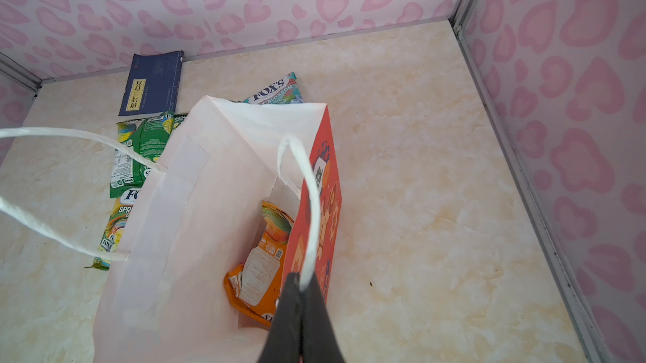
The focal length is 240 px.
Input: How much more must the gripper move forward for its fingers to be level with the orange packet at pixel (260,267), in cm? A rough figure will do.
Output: 16
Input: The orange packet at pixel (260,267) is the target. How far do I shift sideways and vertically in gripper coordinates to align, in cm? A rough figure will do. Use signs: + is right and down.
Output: -5, 20
